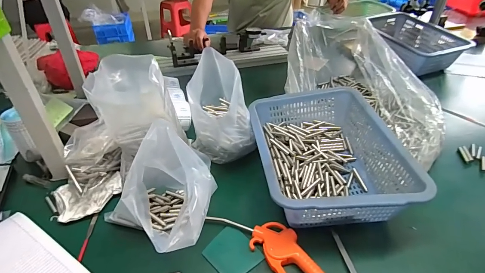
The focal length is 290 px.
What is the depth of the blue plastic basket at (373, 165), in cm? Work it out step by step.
Edges: (266, 180), (433, 180)
Real size ≈ 29.9 cm
Apparent size = 433 − 266 = 167 px
Distance = focal length × real size ÷ apparent size = 290 × 29.9 ÷ 167 = 51.9 cm
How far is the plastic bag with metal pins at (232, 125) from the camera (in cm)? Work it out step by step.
Edges: (203, 49), (229, 162)
Real size ≈ 21.3 cm
Apparent size = √((229 − 203)² + (162 − 49)²) = 116 px
Distance = focal length × real size ÷ apparent size = 290 × 21.3 ÷ 116 = 53.2 cm
